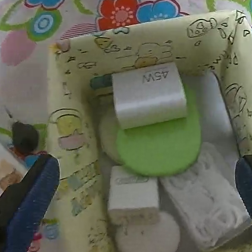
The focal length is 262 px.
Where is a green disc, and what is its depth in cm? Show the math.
Location: (161, 150)
Endpoints: (125, 167), (199, 116)
Apparent span = √((199 - 125)² + (167 - 116)²) = 90 px
Actual span ≈ 7.5 cm
Distance = focal length × actual span / apparent span = 262 × 7.5 / 90 = 21.8 cm
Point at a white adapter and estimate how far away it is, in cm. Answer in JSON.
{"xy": [134, 195], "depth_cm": 19.1}
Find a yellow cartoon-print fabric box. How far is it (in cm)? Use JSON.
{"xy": [72, 95], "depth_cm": 20.0}
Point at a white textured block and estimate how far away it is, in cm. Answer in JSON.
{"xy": [204, 206], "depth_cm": 20.0}
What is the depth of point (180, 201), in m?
0.20
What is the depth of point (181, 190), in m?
0.21
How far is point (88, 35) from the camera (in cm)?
18.7
